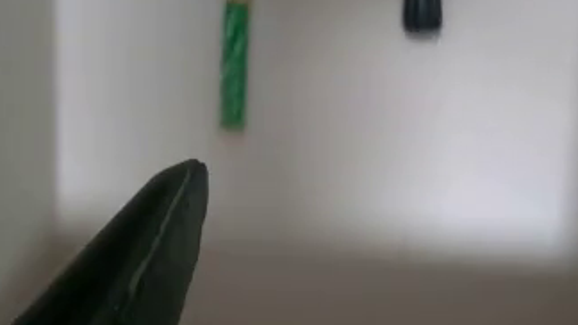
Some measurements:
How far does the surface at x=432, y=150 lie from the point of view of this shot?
0.347 metres
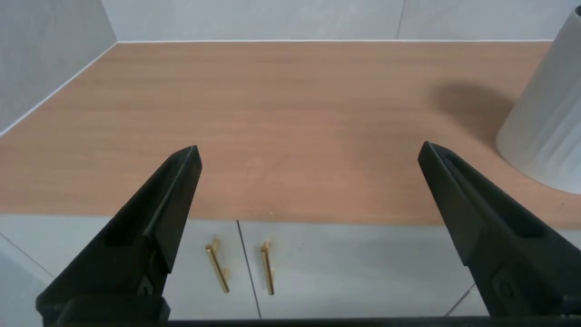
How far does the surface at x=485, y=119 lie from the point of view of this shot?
0.537 metres
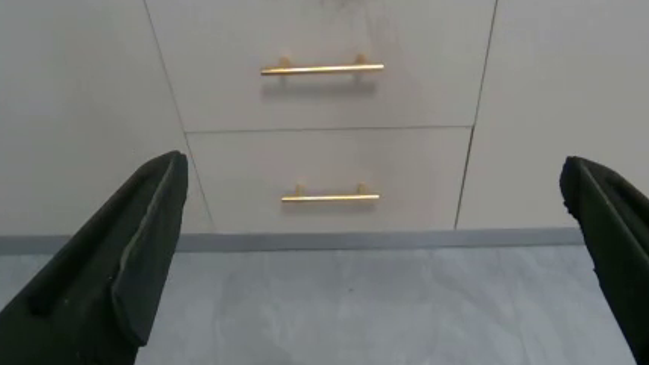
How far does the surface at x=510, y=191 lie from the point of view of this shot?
0.800 metres
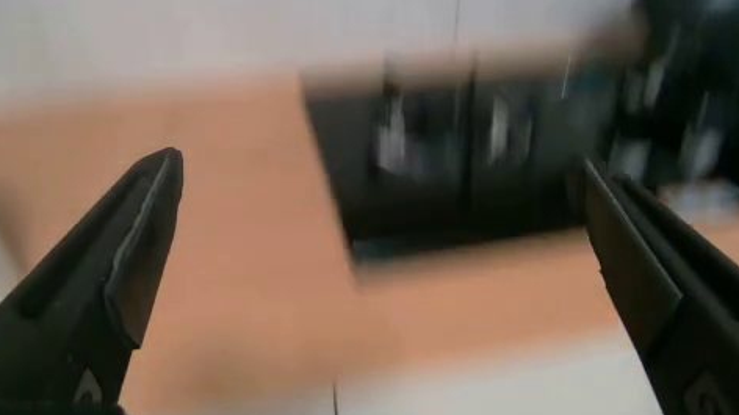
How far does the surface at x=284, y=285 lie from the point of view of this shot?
0.443 metres
